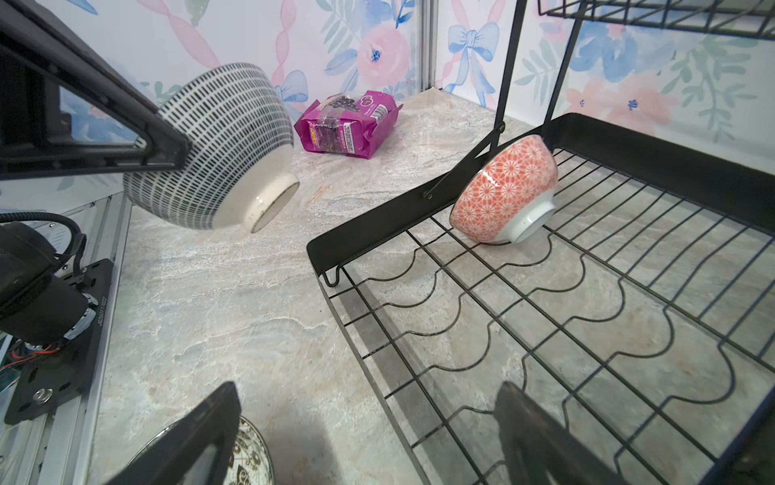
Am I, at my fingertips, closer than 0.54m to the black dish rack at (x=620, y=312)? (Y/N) Y.
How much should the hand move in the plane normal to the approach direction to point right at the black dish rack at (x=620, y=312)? 0.233m right / 0.080m down.
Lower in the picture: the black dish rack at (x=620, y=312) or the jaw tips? The jaw tips.
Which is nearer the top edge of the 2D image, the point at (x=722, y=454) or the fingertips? The fingertips.
